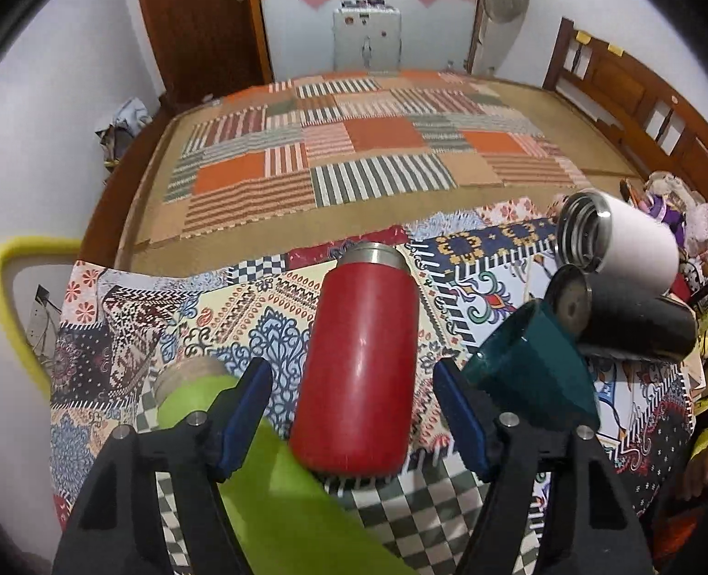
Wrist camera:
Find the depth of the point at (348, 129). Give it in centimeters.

64.2

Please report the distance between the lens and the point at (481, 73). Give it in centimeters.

147.4

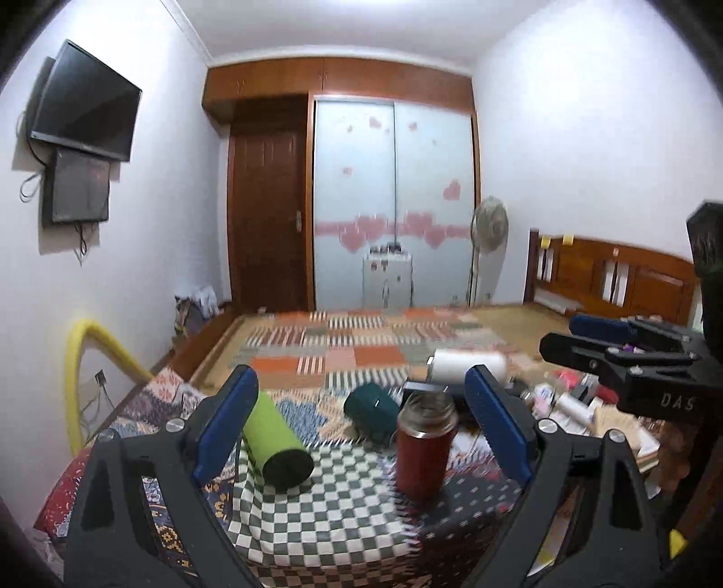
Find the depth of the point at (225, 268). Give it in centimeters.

274.5

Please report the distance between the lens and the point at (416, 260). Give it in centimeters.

239.8

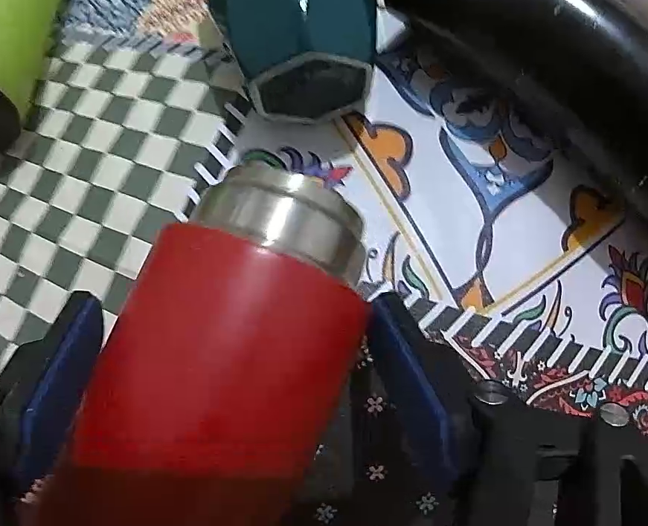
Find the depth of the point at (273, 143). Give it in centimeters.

17.2

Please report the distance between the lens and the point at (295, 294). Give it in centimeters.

9.6

